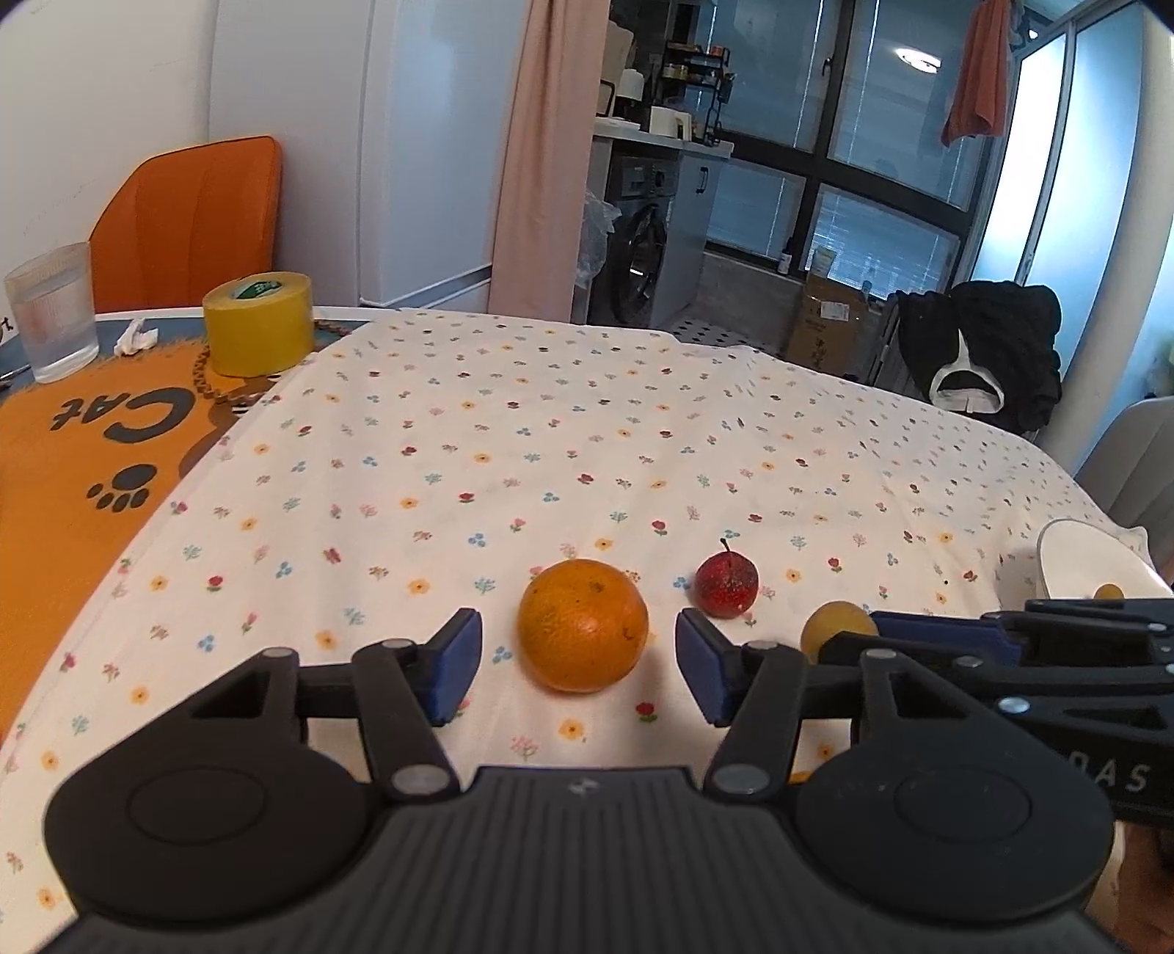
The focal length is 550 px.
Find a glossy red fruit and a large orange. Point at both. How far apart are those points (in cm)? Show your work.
Glossy red fruit: at (723, 584), depth ≈ 20.0 cm
Large orange: at (580, 614), depth ≈ 15.8 cm
Difference across the image ≈ 5.4 cm
Depth difference = 20.0 - 15.8 = 4.2 cm
Total distance = √(difference across the image² + depth difference²) = √(5.4² + 4.2²) = 6.8 cm
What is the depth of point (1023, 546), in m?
0.272
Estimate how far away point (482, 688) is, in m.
0.166
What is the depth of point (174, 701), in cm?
13.3
